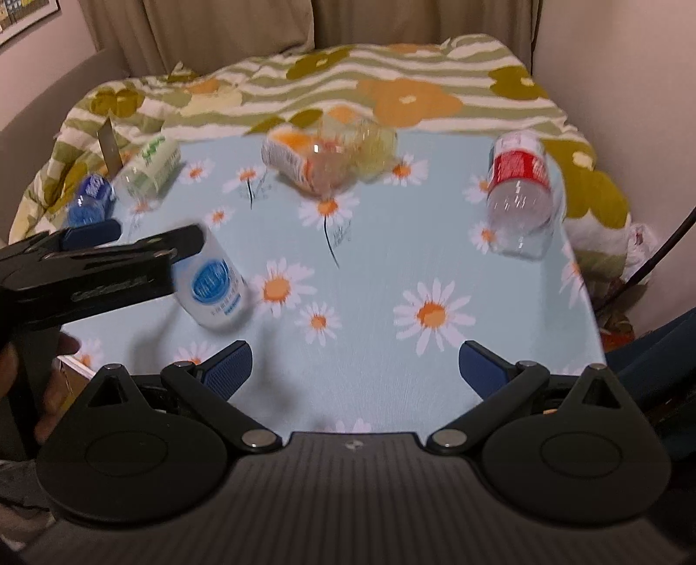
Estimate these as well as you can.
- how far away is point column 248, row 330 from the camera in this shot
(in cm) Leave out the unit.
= 25.4
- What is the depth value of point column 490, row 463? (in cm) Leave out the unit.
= 4.7
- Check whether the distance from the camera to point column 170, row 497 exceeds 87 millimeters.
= no
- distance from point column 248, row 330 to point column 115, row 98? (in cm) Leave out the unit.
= 129.9
